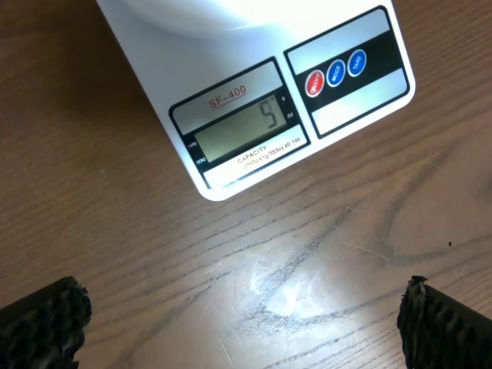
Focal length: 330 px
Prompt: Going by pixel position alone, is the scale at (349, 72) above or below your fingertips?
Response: above

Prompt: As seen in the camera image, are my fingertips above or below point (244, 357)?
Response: above

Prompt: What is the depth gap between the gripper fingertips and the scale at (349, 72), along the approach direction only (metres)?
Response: 0.137 metres

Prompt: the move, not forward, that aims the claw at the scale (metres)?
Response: right: 0.060 metres; up: 0.045 metres

